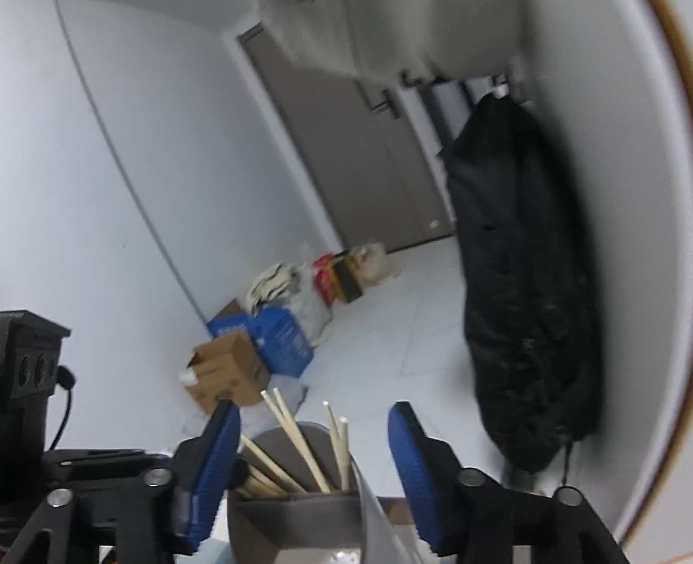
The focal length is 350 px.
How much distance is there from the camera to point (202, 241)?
153.0 centimetres

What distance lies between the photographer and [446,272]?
6.136 ft

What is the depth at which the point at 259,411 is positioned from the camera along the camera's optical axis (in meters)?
1.13

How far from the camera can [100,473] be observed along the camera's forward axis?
138mm

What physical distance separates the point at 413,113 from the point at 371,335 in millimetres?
1499

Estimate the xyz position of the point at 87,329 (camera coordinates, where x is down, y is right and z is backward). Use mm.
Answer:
(140, -860, -921)

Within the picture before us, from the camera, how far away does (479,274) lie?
11.81 inches

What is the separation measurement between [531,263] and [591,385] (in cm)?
17.0

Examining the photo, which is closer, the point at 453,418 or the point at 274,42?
the point at 453,418

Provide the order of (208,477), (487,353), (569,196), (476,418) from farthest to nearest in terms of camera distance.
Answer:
(476,418)
(487,353)
(569,196)
(208,477)

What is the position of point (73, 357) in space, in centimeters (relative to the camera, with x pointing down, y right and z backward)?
(22.1, -87.3, -85.1)

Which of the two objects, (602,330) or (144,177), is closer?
(602,330)

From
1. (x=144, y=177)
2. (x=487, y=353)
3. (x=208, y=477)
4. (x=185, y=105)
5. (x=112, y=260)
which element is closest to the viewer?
(x=208, y=477)

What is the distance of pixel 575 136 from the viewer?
22.8 cm

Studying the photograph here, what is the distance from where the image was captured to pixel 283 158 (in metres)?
2.41

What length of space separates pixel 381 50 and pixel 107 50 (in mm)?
1810

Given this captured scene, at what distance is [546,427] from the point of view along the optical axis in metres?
0.32

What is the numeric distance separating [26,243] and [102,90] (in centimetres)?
84.6

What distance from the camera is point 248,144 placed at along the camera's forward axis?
2.07 m

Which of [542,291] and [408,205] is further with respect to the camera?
[408,205]

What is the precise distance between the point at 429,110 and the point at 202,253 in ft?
3.87

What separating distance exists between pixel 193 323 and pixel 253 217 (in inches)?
31.28

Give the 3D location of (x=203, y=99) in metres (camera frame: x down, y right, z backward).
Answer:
(-1.123, -0.824, -1.771)
